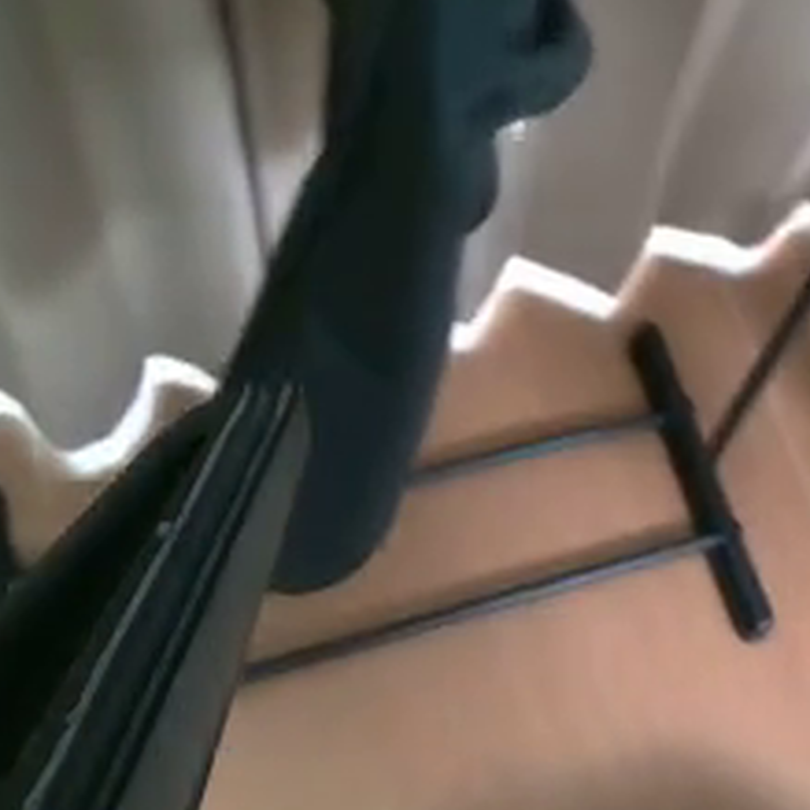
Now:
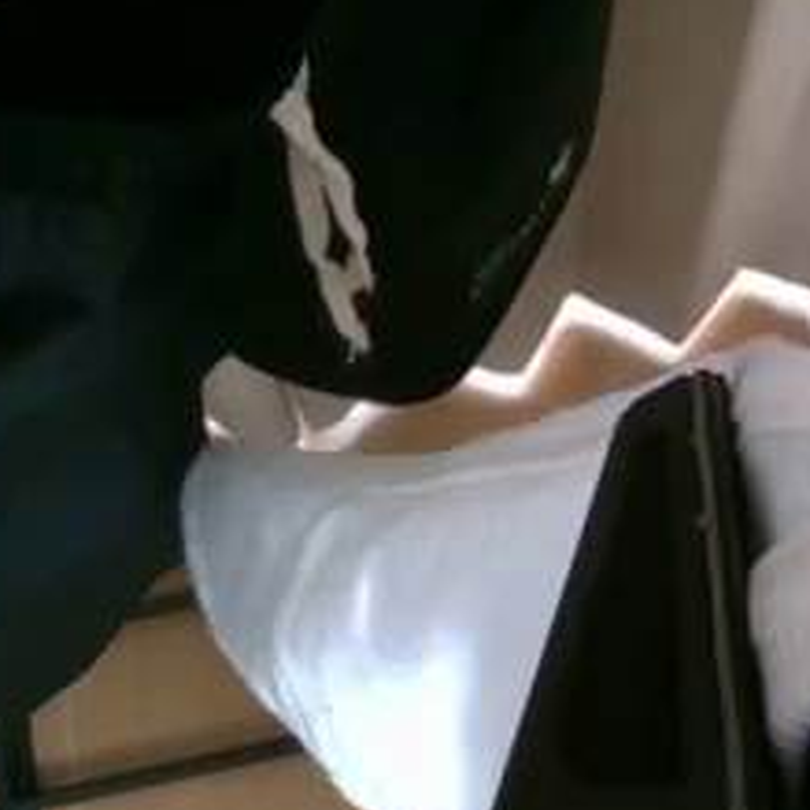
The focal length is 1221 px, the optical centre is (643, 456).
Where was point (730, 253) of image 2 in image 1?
[653, 212]
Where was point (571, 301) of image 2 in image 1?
[511, 267]
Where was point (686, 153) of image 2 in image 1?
[633, 105]
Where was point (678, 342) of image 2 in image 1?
[614, 293]
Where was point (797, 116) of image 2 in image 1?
[723, 72]
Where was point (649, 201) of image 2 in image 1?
[595, 154]
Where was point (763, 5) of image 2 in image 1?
out of view
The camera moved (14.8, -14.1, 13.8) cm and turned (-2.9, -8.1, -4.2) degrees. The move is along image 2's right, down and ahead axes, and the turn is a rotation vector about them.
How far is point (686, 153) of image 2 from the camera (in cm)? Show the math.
In image 1: (633, 105)
Lens distortion: small
Without the rotation = (633, 105) rotated by (2.9, 8.1, 4.2) degrees = (837, 40)
Parallax in x = 837 - 686 = 151 px
Pixels from centre = 837 - 643 = 194 px
Depth = (focal length × move right - pixels from centre × move ahead) / parallax = (1221 × 14.8 - 194 × 13.8) / 151 = (18070.8 - 2677.2) / 151 = 15393.6 / 151 = 101.9 cm
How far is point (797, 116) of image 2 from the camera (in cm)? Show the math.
In image 1: (723, 72)
Lens distortion: small
Without the rotation = (723, 72) rotated by (2.9, 8.1, 4.2) degrees = (934, 7)
Parallax in x = 934 - 797 = 137 px
Pixels from centre = 934 - 643 = 291 px
Depth = (focal length × move right - pixels from centre × move ahead) / parallax = (1221 × 14.8 - 291 × 13.8) / 137 = (18070.8 - 4015.8) / 137 = 14055 / 137 = 102.6 cm
